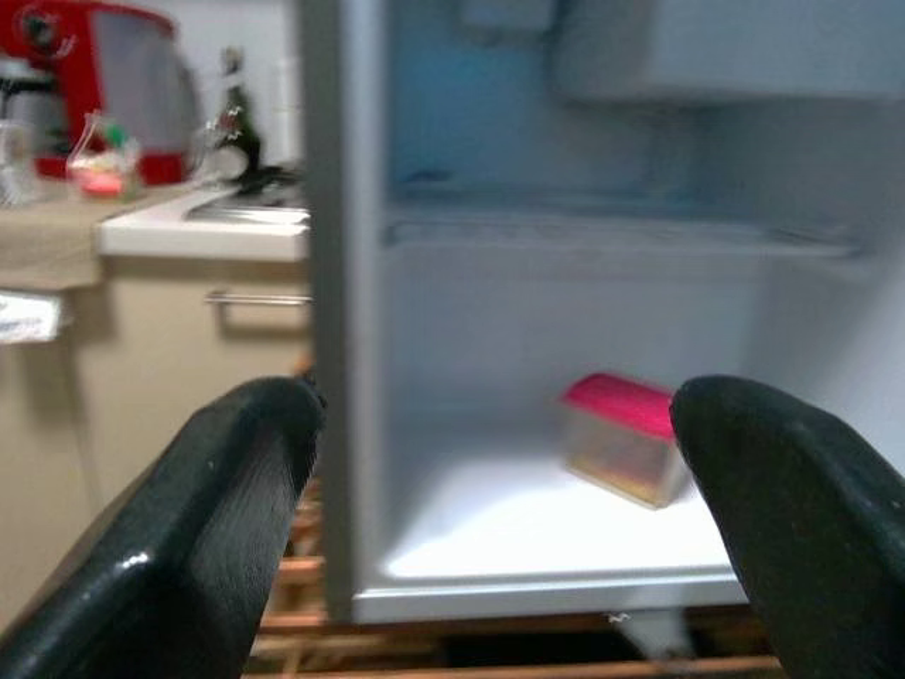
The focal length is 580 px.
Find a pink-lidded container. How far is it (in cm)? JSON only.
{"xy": [620, 439], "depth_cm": 40.4}
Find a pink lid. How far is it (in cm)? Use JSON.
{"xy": [637, 406], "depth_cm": 41.0}
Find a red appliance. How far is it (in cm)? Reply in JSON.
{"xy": [111, 60], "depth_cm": 88.9}
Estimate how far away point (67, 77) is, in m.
0.89
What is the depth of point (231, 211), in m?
0.71
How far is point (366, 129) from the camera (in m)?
0.25
